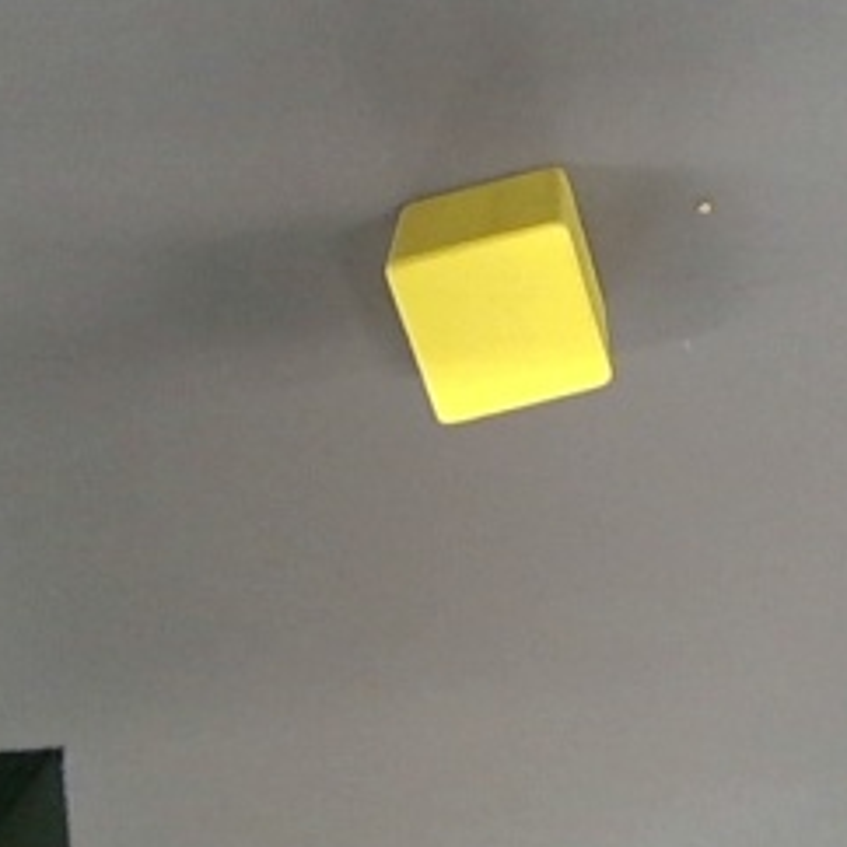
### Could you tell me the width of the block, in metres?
Best guess: 0.053 m.

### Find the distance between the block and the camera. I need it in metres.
The depth is 0.353 m.

